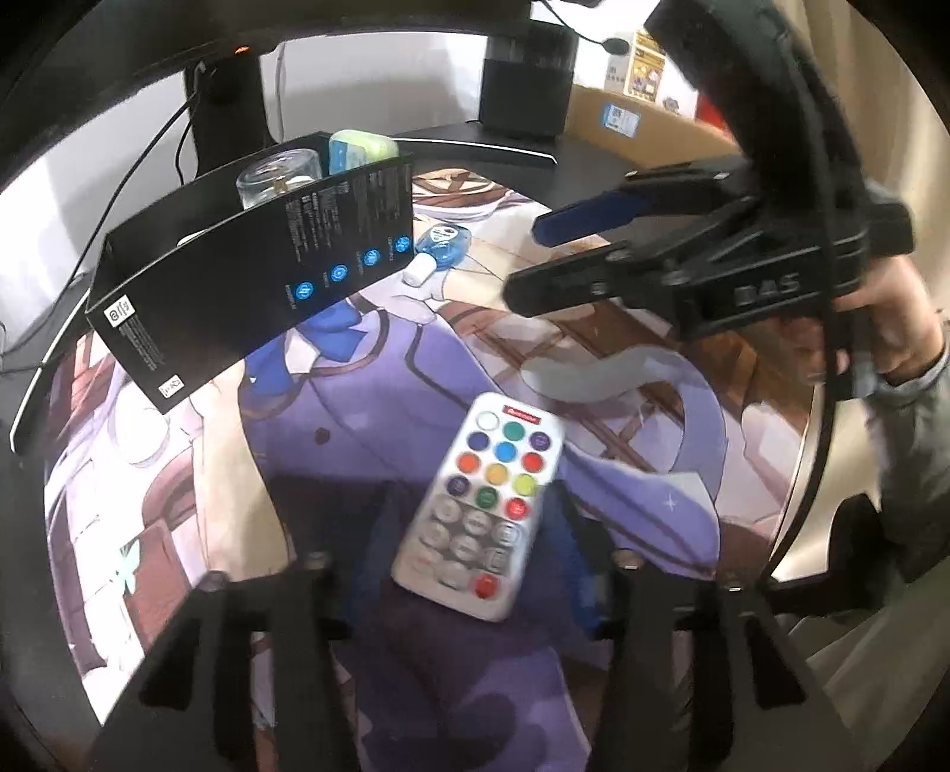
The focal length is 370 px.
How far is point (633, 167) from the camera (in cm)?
43.1
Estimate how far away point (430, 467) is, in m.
0.14
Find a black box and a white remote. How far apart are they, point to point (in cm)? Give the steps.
Black box: pixel (176, 312), depth ≈ 11.7 cm
White remote: pixel (466, 545), depth ≈ 11.8 cm
Difference across the image ≈ 15.4 cm
Depth difference = 11.8 − 11.7 = 0.1 cm
Straight-line distance = √(difference across the image² + depth difference²) = √(15.4² + 0.1²) = 15.4 cm
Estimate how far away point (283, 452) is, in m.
0.14
